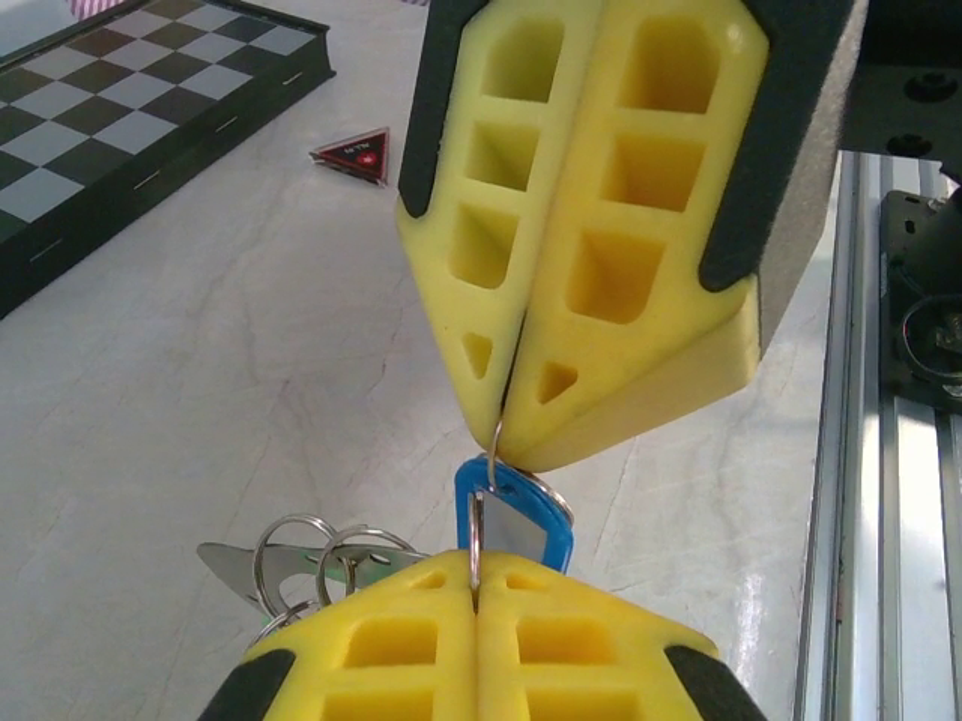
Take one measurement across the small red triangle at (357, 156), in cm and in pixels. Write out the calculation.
Physical size ≈ 5.7 cm
Endpoints: (311, 156), (387, 156)
Apparent size = 387 - 311 = 76 px
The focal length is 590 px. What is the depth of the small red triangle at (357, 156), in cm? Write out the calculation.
Depth = focal length · physical size / apparent size = 590 · 5.7 / 76 = 44.2 cm
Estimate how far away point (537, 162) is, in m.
0.073
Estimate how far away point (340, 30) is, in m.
0.590
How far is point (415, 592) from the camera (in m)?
0.077
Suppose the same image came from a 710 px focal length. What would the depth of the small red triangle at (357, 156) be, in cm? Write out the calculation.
Depth = focal length · physical size / apparent size = 710 · 5.7 / 76 = 53.2 cm
